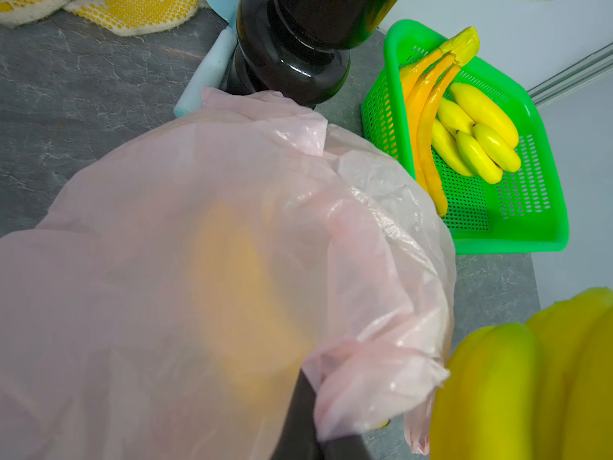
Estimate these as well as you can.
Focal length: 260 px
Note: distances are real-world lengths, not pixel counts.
The direct distance between the spot at pixel (557, 35) and the spot at pixel (17, 219) works out to 32.1 inches.
Checking the spot at pixel (13, 44) against the spot at pixel (557, 35), the farther from the camera turns out to be the spot at pixel (557, 35).
Relative to the camera, the spot at pixel (485, 67) sits at a depth of 15.0 inches.
Taking depth into account, the spot at pixel (591, 249) and the spot at pixel (511, 52) are 15.9 inches apart.
The spot at pixel (511, 52) is at a depth of 20.2 inches.
Looking at the spot at pixel (86, 89) and the spot at pixel (17, 219), what sits nearer the lens is the spot at pixel (17, 219).
The range from the camera to the spot at pixel (591, 249) is 19.6 inches.
